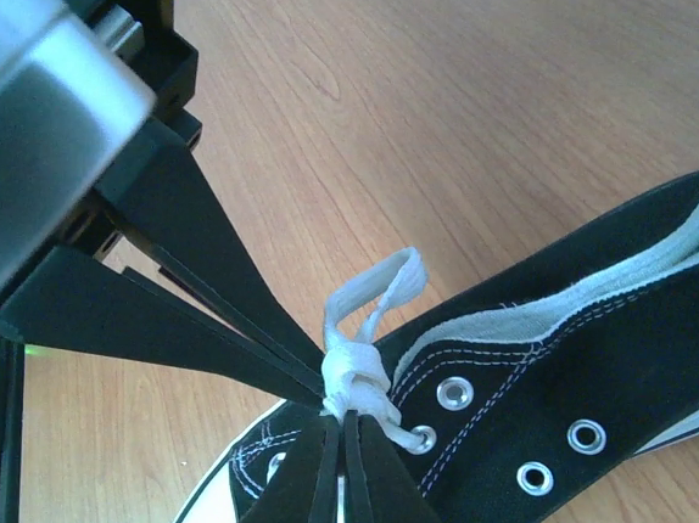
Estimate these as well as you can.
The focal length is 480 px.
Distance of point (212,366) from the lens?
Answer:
~11 cm
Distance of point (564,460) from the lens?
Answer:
~12 cm
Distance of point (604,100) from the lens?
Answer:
~19 cm
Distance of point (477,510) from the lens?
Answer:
~13 cm
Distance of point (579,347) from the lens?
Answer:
~13 cm
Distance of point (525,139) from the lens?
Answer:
~21 cm
